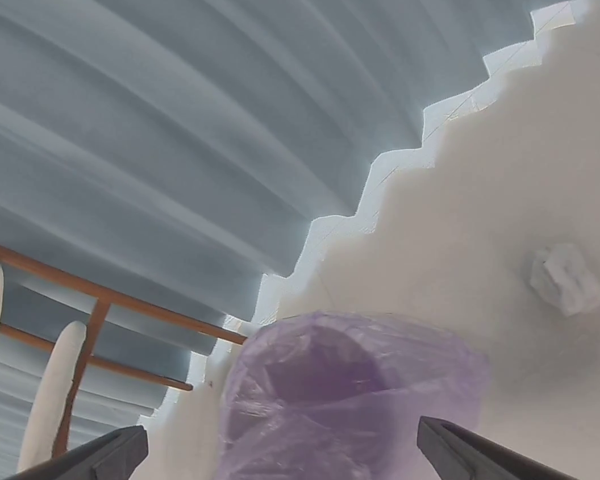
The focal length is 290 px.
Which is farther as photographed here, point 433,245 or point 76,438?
point 76,438

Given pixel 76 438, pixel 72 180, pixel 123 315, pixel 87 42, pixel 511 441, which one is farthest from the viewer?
pixel 76 438

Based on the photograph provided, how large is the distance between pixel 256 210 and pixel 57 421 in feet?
1.713

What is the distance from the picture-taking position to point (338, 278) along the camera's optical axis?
0.613m

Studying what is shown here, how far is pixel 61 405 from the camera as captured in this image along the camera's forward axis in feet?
0.967

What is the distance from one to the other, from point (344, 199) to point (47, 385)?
24.94 inches

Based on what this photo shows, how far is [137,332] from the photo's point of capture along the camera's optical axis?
0.678 meters

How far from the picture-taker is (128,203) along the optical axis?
571 mm

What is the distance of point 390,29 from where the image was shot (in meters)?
0.496

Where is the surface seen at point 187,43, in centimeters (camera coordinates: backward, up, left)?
(-40.7, 31.4, 17.0)

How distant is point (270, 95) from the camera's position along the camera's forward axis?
0.502 meters

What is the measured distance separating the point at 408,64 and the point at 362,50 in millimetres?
143

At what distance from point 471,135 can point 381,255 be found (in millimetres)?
296

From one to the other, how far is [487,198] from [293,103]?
376 millimetres

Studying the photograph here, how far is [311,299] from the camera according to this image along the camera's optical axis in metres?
0.644

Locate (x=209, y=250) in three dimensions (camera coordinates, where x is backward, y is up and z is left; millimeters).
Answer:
(-682, -21, 215)

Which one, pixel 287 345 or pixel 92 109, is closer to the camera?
pixel 287 345

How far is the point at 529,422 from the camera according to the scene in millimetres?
249

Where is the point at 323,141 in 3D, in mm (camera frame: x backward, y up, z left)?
(-573, 194, -46)

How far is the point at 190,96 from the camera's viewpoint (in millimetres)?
476

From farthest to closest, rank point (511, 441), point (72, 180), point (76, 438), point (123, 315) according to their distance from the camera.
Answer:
point (76, 438) → point (123, 315) → point (72, 180) → point (511, 441)

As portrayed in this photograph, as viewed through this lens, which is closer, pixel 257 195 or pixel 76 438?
pixel 257 195

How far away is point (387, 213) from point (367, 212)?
0.199 feet
